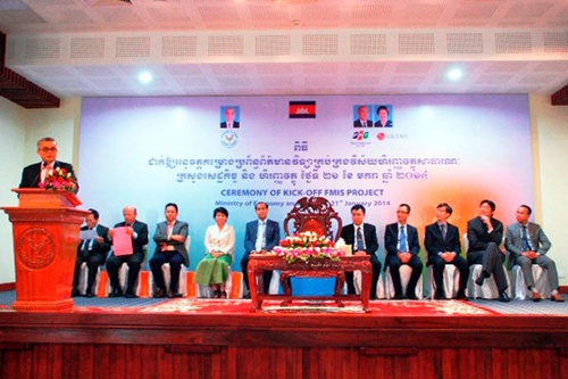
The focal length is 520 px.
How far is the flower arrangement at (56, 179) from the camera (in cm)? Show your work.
Endpoints: (40, 183), (77, 191)
True size ≈ 26.5 cm
Size in the image = √((77 - 40)² + (191 - 183)²) = 38 px
Distance from the camera = focal length × true size / size in the image = 520 × 26.5 / 38 = 362.6 cm
